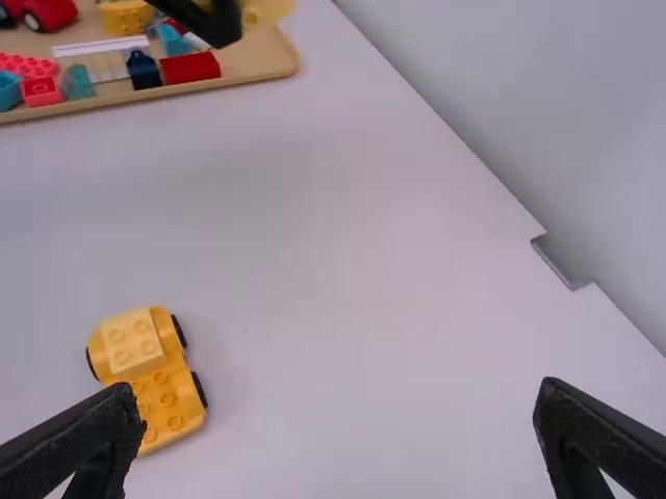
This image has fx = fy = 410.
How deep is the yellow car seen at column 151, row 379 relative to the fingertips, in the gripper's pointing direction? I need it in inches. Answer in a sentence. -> The fingertips would draw level with the yellow car seen at column 151, row 379 after a forward move of 5.3 in.
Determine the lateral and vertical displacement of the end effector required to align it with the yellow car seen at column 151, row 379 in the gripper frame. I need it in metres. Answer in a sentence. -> The alignment correction needed for the yellow car seen at column 151, row 379 in the gripper's frame is 0.122 m to the left and 0.118 m down.
